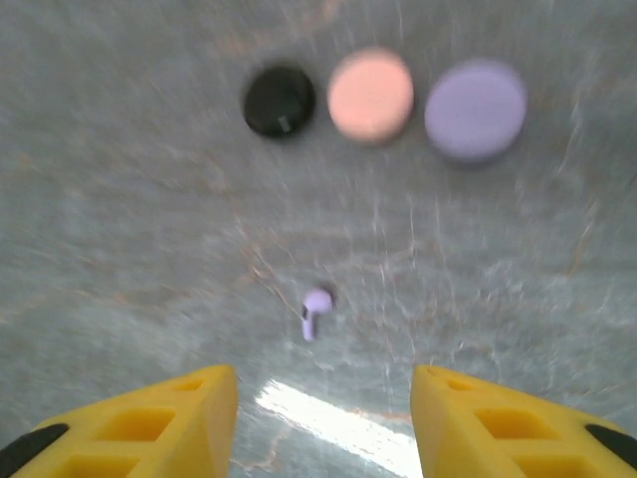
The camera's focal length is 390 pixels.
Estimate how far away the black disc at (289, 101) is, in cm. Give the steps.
Physical span ~ 4.6 cm
Endpoints: (244, 101), (315, 101)
Span in the image = 315 - 244 = 71 px
Depth = focal length * physical span / span in the image = 390 * 4.6 / 71 = 25.3 cm
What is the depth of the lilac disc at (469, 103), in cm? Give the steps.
Physical span ~ 5.0 cm
Endpoints: (443, 76), (510, 144)
Span in the image = sqrt((510 - 443)**2 + (144 - 76)**2) = 95 px
Depth = focal length * physical span / span in the image = 390 * 5.0 / 95 = 20.5 cm
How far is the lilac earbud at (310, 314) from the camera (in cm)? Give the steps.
Physical span ~ 2.8 cm
Endpoints: (301, 330), (325, 290)
Span in the image = sqrt((325 - 301)**2 + (330 - 290)**2) = 47 px
Depth = focal length * physical span / span in the image = 390 * 2.8 / 47 = 23.2 cm
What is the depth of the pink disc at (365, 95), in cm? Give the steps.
Physical span ~ 4.9 cm
Endpoints: (327, 95), (413, 95)
Span in the image = 413 - 327 = 86 px
Depth = focal length * physical span / span in the image = 390 * 4.9 / 86 = 22.2 cm
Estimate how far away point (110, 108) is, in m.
0.321
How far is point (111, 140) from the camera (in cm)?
31.8
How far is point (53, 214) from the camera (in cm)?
34.0
